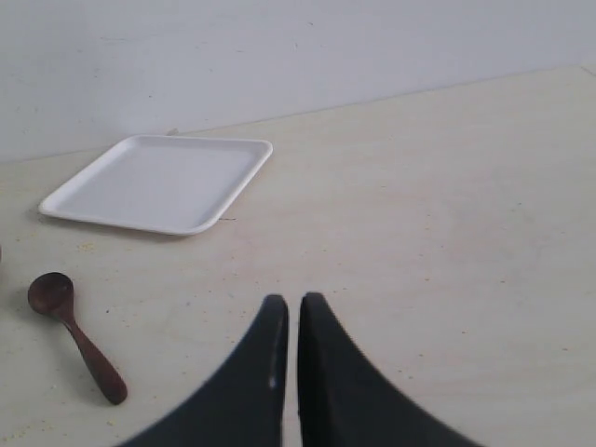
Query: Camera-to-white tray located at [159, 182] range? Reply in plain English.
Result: Somewhere near 589 millimetres.
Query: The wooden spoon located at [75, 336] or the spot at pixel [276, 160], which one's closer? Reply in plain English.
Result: The wooden spoon located at [75, 336] is closer to the camera.
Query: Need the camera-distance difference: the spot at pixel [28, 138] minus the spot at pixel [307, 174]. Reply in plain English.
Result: The spot at pixel [28, 138] sits 164 millimetres further back.
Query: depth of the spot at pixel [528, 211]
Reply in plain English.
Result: About 424 millimetres from the camera.
